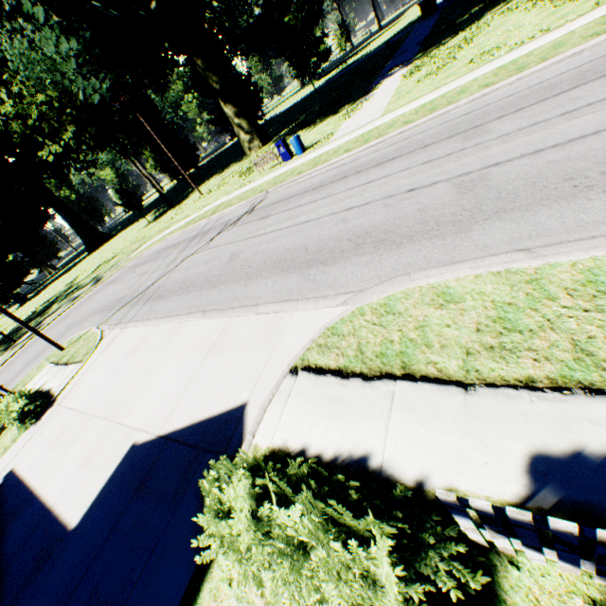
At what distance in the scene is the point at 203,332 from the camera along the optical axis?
829 centimetres

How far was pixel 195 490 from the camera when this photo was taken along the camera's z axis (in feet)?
15.4

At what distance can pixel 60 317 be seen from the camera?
22.2 m

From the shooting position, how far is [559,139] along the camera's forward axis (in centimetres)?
620

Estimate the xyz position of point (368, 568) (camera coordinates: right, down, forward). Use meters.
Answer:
(0.55, 2.24, 2.55)

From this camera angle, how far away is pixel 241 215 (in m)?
15.5

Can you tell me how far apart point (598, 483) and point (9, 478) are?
1235 centimetres

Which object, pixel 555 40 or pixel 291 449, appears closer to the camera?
pixel 291 449

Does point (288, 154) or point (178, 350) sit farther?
point (288, 154)

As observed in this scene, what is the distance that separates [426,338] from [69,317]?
23.5 meters

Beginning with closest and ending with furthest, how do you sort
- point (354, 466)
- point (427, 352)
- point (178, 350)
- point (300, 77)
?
1. point (354, 466)
2. point (427, 352)
3. point (178, 350)
4. point (300, 77)

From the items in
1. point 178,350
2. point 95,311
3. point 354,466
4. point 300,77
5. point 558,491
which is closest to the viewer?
point 558,491

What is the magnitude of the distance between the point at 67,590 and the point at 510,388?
6.94 meters

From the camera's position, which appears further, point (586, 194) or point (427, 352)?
point (586, 194)

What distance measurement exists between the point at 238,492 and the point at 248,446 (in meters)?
1.11

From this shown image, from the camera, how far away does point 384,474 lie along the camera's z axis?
3.38 m

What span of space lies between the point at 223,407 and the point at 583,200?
6974 millimetres

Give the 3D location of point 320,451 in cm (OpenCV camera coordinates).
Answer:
(23, 195, 398)

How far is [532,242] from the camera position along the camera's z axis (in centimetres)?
472

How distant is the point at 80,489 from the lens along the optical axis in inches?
247

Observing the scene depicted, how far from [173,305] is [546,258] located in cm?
1075

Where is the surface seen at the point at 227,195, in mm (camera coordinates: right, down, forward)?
(-5275, -7532, 21234)

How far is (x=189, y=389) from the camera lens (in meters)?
6.69
